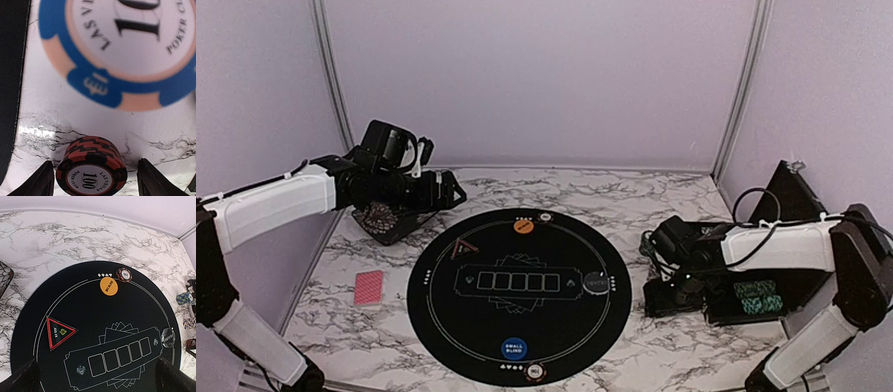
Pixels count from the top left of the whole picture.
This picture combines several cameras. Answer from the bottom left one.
In this image, the depth of the point at (121, 297) is roughly 345 millimeters.
Comparing the chip at (123, 275) and the triangular marker at (58, 332), the smaller distance from the camera belongs to the triangular marker.
The range from the camera to the point at (153, 318) is 370 millimeters.
The estimated depth of the orange button at (108, 286) from the camera is 336 millimeters.
The camera sees the point at (109, 235) at a depth of 410 millimeters.
The depth of the point at (174, 210) is 472 millimeters.
